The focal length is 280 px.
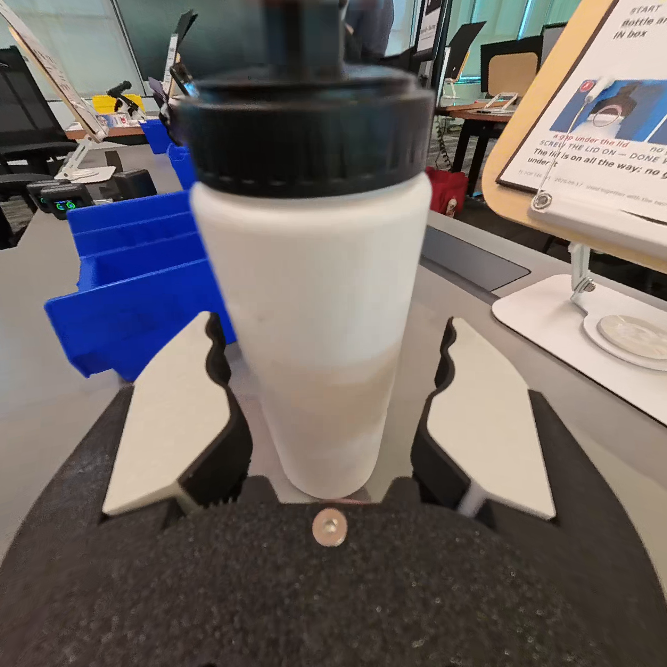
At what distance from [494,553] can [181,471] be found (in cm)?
6.2

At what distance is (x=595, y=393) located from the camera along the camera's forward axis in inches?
9.52

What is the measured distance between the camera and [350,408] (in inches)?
4.47

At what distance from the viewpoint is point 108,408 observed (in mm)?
76

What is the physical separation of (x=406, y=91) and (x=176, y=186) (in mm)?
957

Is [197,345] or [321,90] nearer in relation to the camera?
[321,90]

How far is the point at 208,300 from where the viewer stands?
24.7cm

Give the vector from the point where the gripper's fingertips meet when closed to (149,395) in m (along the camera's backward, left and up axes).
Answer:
(0.064, 0.052, -0.028)

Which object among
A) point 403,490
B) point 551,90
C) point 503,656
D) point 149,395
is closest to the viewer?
point 503,656

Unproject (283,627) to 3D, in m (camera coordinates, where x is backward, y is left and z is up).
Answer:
(-0.039, 0.007, -0.041)

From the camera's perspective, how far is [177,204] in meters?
0.364

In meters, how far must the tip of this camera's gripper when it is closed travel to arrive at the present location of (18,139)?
2.873

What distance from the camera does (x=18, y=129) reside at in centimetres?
177.3

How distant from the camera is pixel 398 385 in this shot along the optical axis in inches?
9.95

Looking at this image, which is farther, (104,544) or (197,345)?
(197,345)

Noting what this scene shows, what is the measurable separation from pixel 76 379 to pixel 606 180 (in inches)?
18.29

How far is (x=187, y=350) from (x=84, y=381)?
0.251m

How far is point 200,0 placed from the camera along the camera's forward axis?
8.245ft

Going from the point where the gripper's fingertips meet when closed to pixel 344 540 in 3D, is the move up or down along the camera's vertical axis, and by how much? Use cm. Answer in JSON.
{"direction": "down", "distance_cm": 4.6}

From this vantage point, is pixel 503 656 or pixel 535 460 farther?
pixel 535 460

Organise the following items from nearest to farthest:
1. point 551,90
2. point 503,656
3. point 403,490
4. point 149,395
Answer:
point 503,656, point 403,490, point 149,395, point 551,90

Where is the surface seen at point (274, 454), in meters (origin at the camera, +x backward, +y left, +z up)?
(-0.208, 0.044, -0.090)

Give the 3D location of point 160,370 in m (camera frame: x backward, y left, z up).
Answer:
(-0.088, 0.054, -0.011)

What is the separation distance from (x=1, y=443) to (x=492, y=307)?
1.548 feet

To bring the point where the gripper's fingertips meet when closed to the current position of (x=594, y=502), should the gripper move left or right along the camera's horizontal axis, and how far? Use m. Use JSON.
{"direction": "right", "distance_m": 0.053}

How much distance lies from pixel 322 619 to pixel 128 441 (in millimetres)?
57

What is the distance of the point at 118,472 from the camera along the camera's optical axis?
0.199 feet
